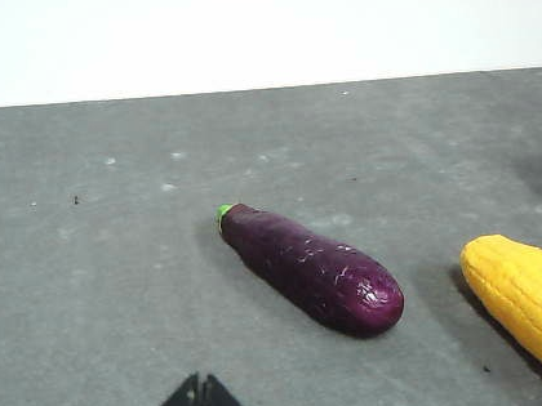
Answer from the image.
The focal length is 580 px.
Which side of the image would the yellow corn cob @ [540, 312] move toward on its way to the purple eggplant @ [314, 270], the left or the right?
left

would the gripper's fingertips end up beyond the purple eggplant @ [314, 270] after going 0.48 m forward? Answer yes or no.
yes

